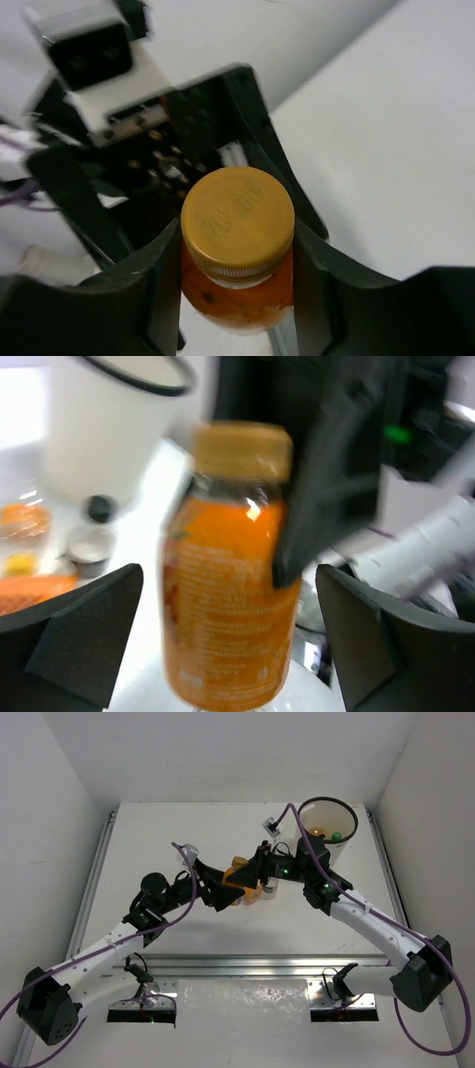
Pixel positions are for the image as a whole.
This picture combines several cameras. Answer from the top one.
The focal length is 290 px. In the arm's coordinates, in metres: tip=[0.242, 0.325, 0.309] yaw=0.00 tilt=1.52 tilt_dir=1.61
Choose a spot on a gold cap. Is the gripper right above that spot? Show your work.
Gold cap: pixel (237, 218)
Spot straight below the gripper: (400, 326)
Error right in the image ≈ 0.022 m (measured in the arm's xy plane; from this camera angle, the point appears left of the landing spot)
Error up in the image ≈ -0.017 m (measured in the arm's xy plane; from this camera angle, the point appears above the landing spot)
Image right, in the arm's axes = (cos(yaw), sin(yaw)) = (cos(0.00), sin(0.00)) = (1.000, 0.000)
Image up, in the arm's axes = (-sin(yaw), cos(yaw)) = (0.000, 1.000)
Move = error right · image right + error up · image up = 0.022 · (1.000, 0.000) + (-0.017) · (0.000, 1.000) = (0.022, -0.017) m
Target = tip + move = (0.242, 0.325) + (0.022, -0.017) = (0.264, 0.308) m
Distance to move = √(0.022² + (-0.017)²) = 0.028 m
Lined up (within 0.02 m)? 0.028 ≥ 0.02, so no
